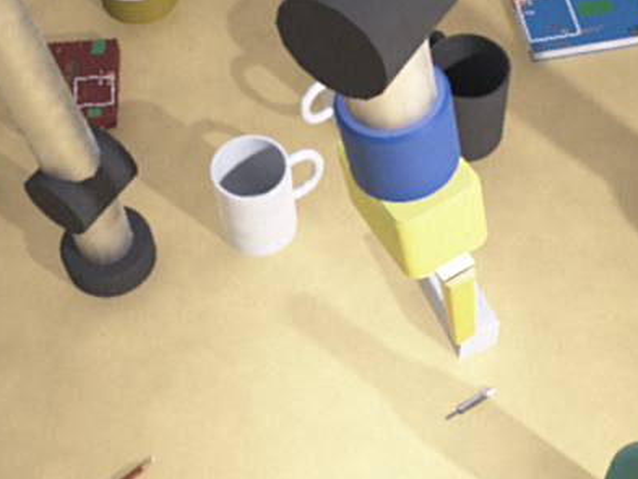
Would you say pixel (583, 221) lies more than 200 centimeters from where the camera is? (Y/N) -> N
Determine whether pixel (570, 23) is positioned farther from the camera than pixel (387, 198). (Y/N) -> Y
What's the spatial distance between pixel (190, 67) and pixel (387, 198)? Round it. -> 66 centimeters
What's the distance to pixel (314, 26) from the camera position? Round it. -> 59 centimeters
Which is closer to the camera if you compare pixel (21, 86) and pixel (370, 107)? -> pixel (370, 107)
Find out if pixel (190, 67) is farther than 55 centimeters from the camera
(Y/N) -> Y
